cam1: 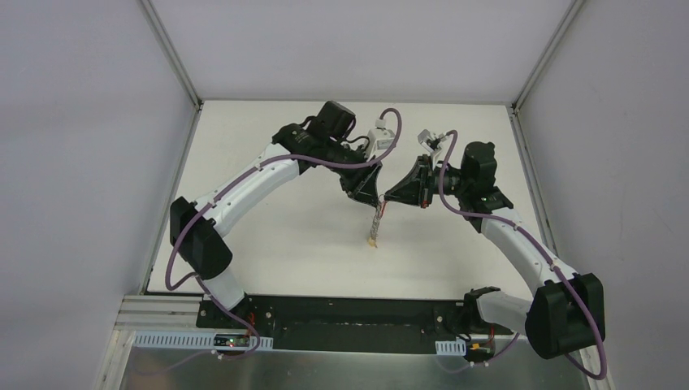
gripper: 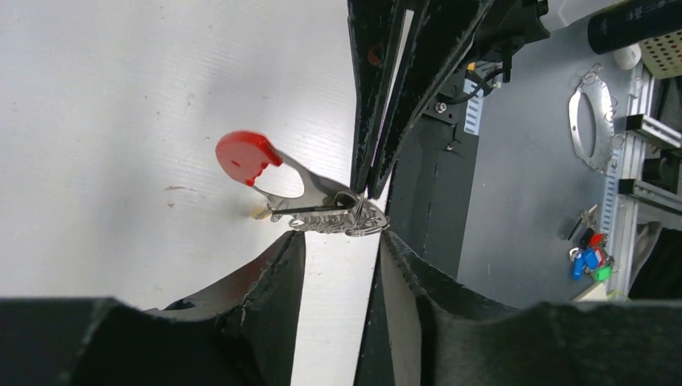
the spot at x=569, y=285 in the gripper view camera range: 59.8 cm
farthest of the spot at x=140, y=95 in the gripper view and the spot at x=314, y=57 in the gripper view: the spot at x=314, y=57 in the gripper view
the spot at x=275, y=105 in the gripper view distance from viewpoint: 36.6 cm
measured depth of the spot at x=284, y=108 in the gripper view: 37.0 cm
